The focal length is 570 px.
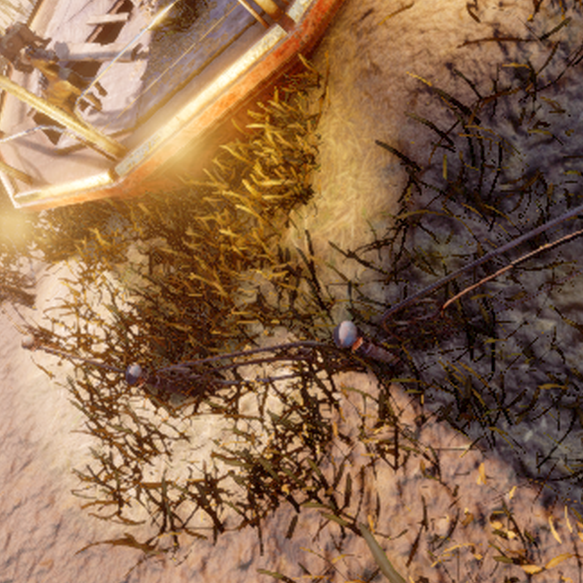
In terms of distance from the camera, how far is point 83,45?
7.20m

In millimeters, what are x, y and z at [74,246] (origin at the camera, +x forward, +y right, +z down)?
(7353, -2804, -613)

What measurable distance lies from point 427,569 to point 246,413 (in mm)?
1785

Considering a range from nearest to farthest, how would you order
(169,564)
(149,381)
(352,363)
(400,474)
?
1. (400,474)
2. (352,363)
3. (169,564)
4. (149,381)

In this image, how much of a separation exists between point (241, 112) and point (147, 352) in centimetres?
249

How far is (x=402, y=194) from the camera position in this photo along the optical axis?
13.0ft

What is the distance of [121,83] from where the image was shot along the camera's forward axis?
6.07 meters

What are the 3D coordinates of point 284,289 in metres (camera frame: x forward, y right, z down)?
(4.88, -0.06, -0.04)

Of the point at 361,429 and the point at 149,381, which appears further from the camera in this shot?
the point at 149,381

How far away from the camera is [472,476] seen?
3.38 meters

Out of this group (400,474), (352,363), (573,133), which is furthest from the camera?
(352,363)

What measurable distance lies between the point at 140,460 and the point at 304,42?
351cm

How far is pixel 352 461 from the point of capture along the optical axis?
3823 millimetres

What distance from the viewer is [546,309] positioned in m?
3.35

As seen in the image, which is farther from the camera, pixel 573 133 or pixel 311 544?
pixel 311 544

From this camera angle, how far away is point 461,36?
3.68 m

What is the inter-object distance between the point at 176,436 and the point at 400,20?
3.73 metres

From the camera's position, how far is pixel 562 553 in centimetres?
304

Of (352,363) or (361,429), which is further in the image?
(352,363)

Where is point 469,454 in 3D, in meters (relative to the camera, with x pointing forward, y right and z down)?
(3.43, 1.01, 0.91)

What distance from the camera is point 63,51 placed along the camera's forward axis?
7.63 metres

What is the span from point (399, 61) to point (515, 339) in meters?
2.12

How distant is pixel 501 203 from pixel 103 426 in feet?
13.0
